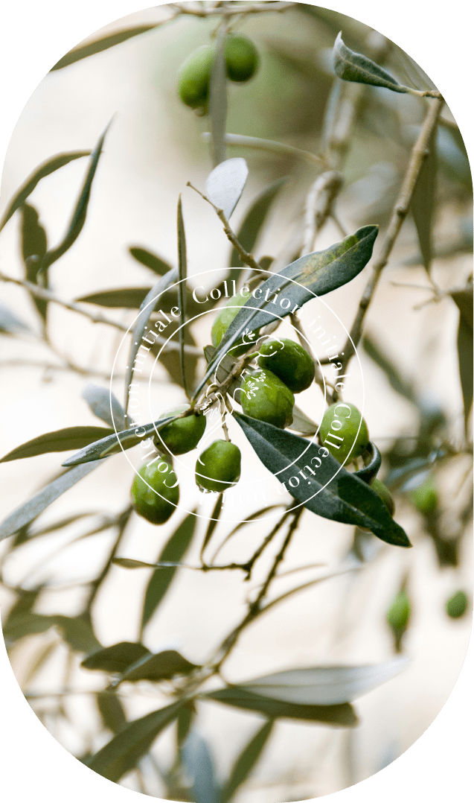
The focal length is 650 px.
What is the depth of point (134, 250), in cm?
20.3
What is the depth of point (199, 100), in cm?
20.3
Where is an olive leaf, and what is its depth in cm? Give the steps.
Position in the image: (300, 287)
Opposite edges: (194, 392), (377, 230)
Span in pixels = sqrt((377 - 194)**2 + (392 - 230)**2) = 244 px
Physical span ~ 6.7 cm
Depth = focal length * physical span / span in pixels = 650 * 6.7 / 244 = 17.8 cm
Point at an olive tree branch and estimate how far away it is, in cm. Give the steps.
Position in the image: (394, 223)
Opposite edges: (343, 370), (440, 98)
Span in pixels = sqrt((440 - 343)**2 + (370 - 98)**2) = 289 px
Physical span ~ 9.2 cm
Depth = focal length * physical span / span in pixels = 650 * 9.2 / 289 = 20.7 cm
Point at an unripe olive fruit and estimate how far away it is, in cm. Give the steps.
Position in the image: (267, 398)
Opposite edges: (245, 376), (290, 423)
Span in pixels = sqrt((290 - 245)**2 + (423 - 376)**2) = 65 px
Physical span ~ 1.8 cm
Depth = focal length * physical span / span in pixels = 650 * 1.8 / 65 = 18.0 cm
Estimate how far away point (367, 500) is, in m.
0.175
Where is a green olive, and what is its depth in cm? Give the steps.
Position in the image: (155, 492)
Opposite edges: (153, 524), (160, 457)
Span in pixels = sqrt((160 - 153)**2 + (524 - 457)**2) = 67 px
Physical span ~ 2.0 cm
Depth = focal length * physical span / span in pixels = 650 * 2.0 / 67 = 19.4 cm
